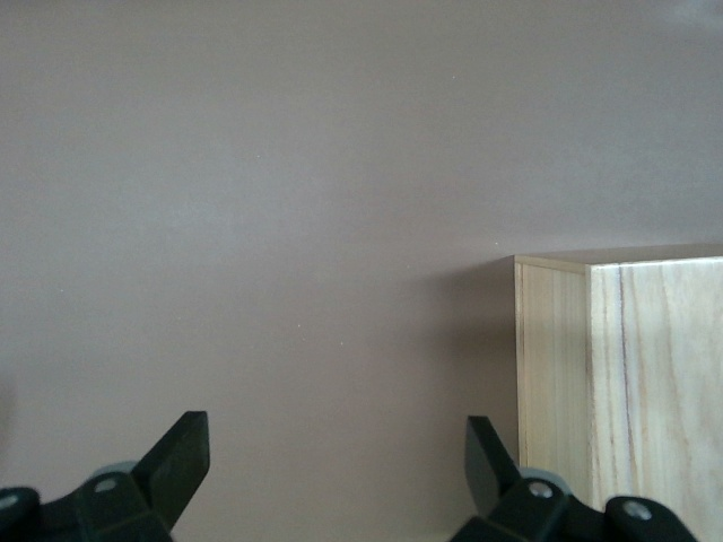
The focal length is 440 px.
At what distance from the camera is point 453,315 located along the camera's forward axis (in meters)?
0.627

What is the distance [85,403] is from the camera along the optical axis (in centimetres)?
64.2

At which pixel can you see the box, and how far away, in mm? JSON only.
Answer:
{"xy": [633, 385], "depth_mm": 415}

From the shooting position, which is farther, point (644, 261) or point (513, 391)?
point (513, 391)

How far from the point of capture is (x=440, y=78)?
602 millimetres

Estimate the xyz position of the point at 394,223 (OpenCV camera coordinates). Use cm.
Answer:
(4.2, -7.4, 61.8)

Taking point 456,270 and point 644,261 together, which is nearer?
point 644,261

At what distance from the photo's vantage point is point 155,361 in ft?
2.086

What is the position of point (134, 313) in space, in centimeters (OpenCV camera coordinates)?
(-33.3, 5.4, 63.1)

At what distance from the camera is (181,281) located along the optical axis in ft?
2.056

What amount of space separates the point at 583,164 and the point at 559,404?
33.4 centimetres

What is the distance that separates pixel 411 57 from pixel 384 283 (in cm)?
31.6

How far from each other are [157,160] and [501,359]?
56.5cm

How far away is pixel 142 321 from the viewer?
63.1 cm

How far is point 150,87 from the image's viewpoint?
0.606 meters

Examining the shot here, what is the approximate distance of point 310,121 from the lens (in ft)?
1.994

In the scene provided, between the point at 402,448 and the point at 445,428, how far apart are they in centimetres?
7.0
